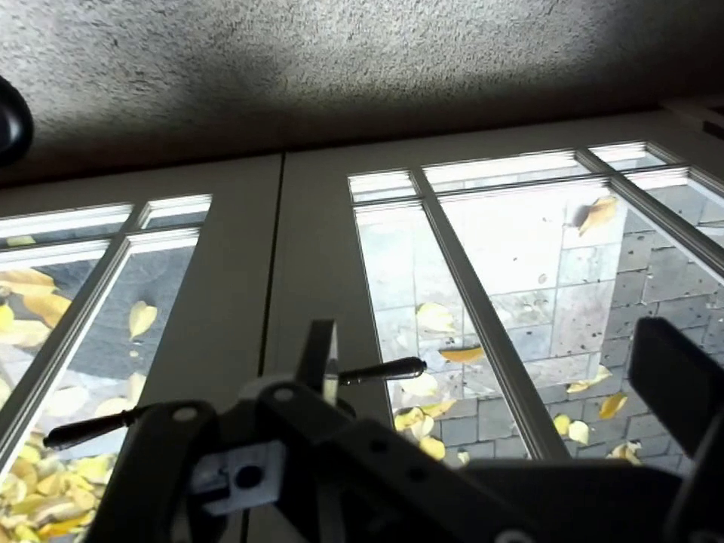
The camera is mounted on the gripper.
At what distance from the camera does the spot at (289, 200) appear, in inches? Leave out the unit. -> 40.8
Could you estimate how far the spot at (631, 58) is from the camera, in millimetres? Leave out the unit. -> 1253
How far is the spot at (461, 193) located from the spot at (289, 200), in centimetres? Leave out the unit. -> 32.7
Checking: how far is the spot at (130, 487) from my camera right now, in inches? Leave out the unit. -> 3.6
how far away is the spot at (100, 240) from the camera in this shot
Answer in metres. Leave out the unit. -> 1.068
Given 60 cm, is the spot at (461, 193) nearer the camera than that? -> No.
